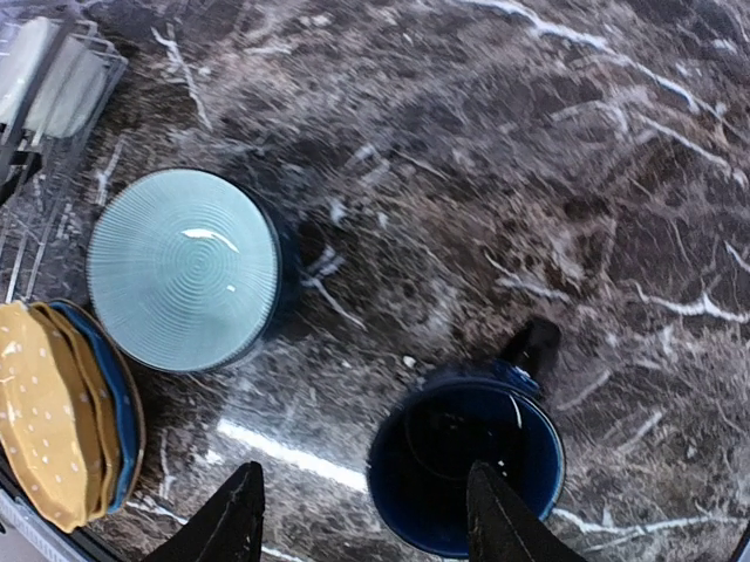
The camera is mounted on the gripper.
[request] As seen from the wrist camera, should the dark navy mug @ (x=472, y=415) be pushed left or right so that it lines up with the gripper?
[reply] Left.
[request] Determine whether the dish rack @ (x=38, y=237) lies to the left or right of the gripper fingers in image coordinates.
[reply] Left.
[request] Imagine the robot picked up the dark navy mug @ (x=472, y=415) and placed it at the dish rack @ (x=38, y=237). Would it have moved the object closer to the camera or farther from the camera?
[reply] Farther.
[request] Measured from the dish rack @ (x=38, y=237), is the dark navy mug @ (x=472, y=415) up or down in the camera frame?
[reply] Down.
